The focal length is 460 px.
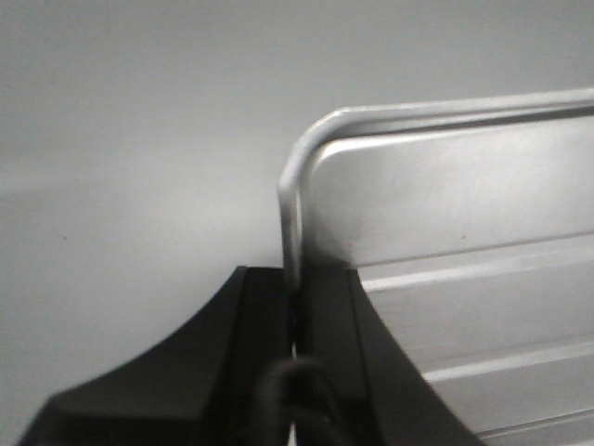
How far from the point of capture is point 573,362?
153 millimetres

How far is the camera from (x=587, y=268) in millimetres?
131

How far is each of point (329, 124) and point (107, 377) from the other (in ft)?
0.237

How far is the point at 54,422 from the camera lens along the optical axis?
0.050 meters

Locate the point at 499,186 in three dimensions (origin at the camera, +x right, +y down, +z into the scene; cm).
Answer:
(5.4, -0.4, 11.6)

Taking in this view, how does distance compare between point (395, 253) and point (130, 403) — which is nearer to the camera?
point (130, 403)

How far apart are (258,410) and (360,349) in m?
0.020

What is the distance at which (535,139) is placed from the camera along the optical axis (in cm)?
11.8

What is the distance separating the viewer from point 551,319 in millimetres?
139

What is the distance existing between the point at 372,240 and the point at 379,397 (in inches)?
2.10

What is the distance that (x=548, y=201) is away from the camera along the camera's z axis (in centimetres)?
12.0

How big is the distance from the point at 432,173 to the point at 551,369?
8.7 centimetres

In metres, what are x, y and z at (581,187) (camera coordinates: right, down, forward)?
(0.078, -0.004, 0.122)

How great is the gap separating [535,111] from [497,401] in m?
0.095

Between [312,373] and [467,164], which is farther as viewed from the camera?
[467,164]

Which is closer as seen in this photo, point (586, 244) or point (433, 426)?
point (433, 426)

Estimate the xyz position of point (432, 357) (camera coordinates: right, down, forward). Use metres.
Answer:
(0.044, 0.046, 0.138)

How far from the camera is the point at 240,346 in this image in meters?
0.084

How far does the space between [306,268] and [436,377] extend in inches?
2.41

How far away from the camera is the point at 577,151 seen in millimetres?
122

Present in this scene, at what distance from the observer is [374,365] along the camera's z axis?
7.5cm
